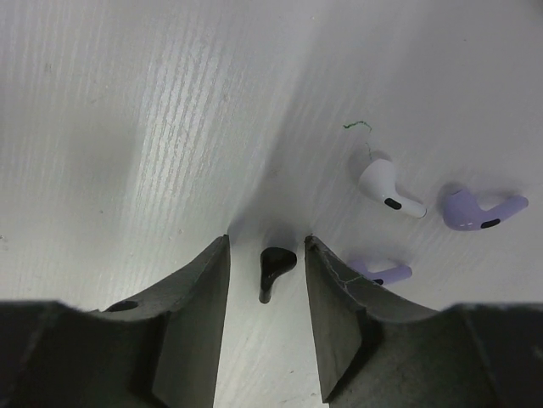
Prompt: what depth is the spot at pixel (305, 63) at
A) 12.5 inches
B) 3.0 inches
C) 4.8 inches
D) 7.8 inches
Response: C

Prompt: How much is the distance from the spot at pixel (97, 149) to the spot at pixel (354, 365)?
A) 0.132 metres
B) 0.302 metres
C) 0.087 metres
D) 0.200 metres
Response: A

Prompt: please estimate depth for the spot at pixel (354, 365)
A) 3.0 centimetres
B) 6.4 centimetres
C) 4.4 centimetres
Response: B

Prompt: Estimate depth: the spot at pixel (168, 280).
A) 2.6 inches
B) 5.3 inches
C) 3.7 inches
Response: C

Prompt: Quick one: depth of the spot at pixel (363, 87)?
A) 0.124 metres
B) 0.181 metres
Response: A

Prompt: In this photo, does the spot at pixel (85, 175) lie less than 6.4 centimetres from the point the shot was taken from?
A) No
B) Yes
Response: A

